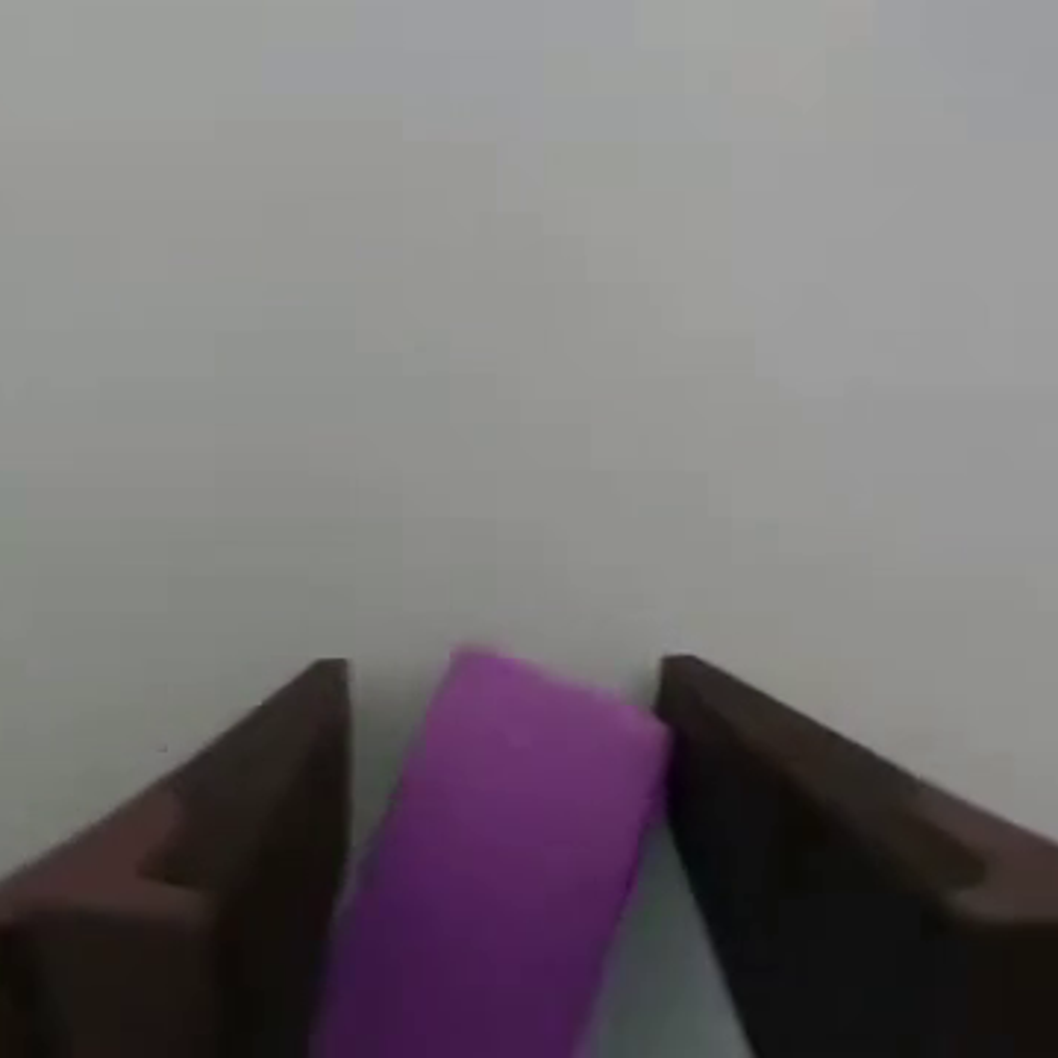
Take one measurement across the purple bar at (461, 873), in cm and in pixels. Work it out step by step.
Physical size ≈ 2.3 cm
Opposite edges: (372, 843), (617, 925)
Size in the image = √((617 - 372)² + (925 - 843)²) = 258 px
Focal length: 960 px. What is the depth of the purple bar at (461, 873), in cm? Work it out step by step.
Depth = focal length · physical size / size in the image = 960 · 2.3 / 258 = 8.6 cm
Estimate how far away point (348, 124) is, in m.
0.131
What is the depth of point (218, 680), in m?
0.107
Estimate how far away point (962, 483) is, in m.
0.119
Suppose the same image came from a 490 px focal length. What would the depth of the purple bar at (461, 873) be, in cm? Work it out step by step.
Depth = focal length · physical size / size in the image = 490 · 2.3 / 258 = 4.4 cm
